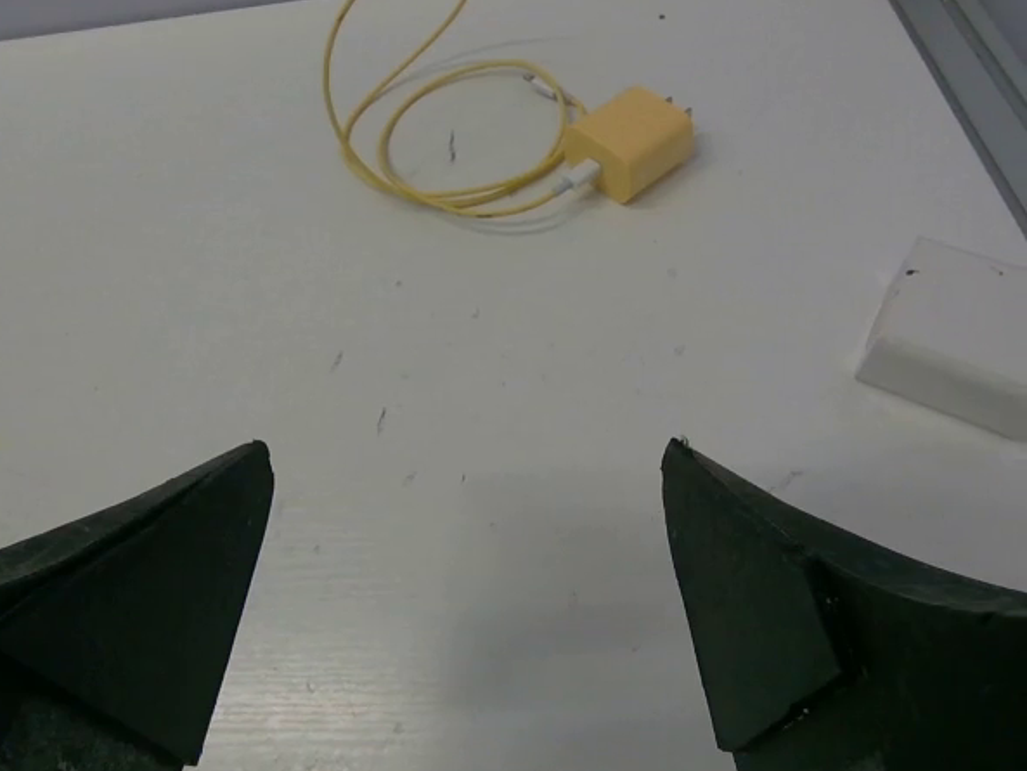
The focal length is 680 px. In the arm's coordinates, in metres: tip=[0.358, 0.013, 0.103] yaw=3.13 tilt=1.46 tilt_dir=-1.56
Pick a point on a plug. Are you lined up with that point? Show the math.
Plug: at (639, 137)
Where the gripper would land if it went straight down: (514, 588)
Offset right in the picture ~ 0.062 m
Offset up in the picture ~ 0.188 m
Picture right, in the arm's axes = (cos(yaw), sin(yaw)) = (cos(3.13), sin(3.13)) = (-1.000, 0.012)
Picture up, in the arm's axes = (-sin(yaw), cos(yaw)) = (-0.012, -1.000)
Move = offset right * picture right + offset up * picture up = 0.062 * (-1.000, 0.012) + 0.188 * (-0.012, -1.000) = (-0.064, -0.187) m
New position = tip + move = (0.358, 0.013) + (-0.064, -0.187) = (0.294, -0.174) m
Length of the move = sqrt((-0.064)**2 + (-0.187)**2) = 0.198 m
Lined up (within 0.02 m)? 0.198 >= 0.02, so no
